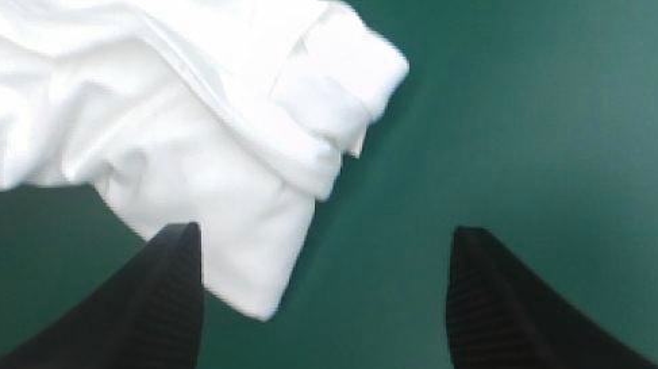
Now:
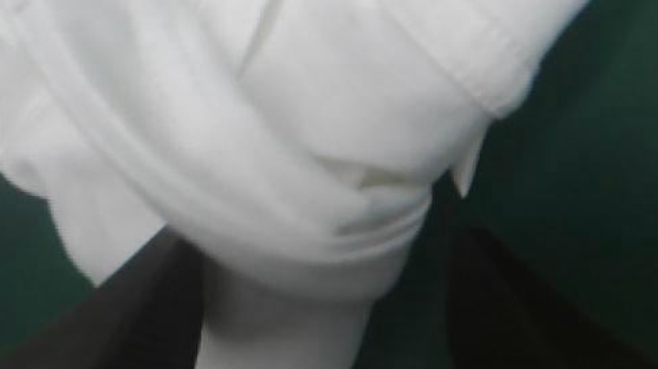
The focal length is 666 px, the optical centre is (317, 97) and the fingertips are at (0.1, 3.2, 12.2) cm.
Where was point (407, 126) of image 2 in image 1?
[341, 119]
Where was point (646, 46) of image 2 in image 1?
[424, 96]
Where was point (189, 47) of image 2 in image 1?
[245, 87]
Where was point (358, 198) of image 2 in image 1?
[324, 145]
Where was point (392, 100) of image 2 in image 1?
[335, 109]
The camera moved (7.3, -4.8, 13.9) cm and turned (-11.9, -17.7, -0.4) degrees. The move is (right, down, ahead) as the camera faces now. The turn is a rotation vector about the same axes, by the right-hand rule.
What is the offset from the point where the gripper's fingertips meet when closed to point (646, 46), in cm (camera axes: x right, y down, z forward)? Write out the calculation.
Match in image 1: (424, 96)
Lens distortion: small
Without the rotation = (424, 96) rotated by (11.9, 17.7, 0.4) degrees = (661, -52)
Shift in y = -52 - 46 = -98 px
Pixels from centre = -52 - 97 = -149 px
Depth = (focal length · move down - pixels from centre · move ahead) / shift = (666 · (-4.8) - (-149) · 13.9) / (-98) = (-3196.8 - (-2071.1)) / (-98) = -1125.7 / (-98) = 11.5 cm
Right of the camera = (x - centre x) · depth / focal length = (646 - 317) · 11.5 / 666 = 5.7 cm
Down from the camera = (y - centre y) · depth / focal length = (46 - 97) · 11.5 / 666 = -0.9 cm
From the fingertips = (right, down, depth) - fingertips = (5.7, -0.9, 11.5) - (0.1, 3.2, 12.2) = (5.6, -4.1, -0.7) cm
Is that point where the fingertips would close? no
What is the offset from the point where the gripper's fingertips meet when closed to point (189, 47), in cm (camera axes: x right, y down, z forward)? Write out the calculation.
Match in image 1: (245, 87)
Lens distortion: small
Without the rotation = (245, 87) rotated by (11.9, 17.7, 0.4) degrees = (455, -56)
Shift in x = 455 - 189 = 266 px
Pixels from centre = 455 - 317 = 138 px
Depth = (focal length · move right - pixels from centre · move ahead) / shift = (666 · 7.3 - 138 · 13.9) / 266 = (4861.8 - 1918.2) / 266 = 2943.6 / 266 = 11.1 cm
Right of the camera = (x - centre x) · depth / focal length = (189 - 317) · 11.1 / 666 = -2.1 cm
Down from the camera = (y - centre y) · depth / focal length = (47 - 97) · 11.1 / 666 = -0.8 cm
From the fingertips = (right, down, depth) - fingertips = (-2.1, -0.8, 11.1) - (0.1, 3.2, 12.2) = (-2.2, -4.0, -1.1) cm
Is that point where the fingertips would close? no
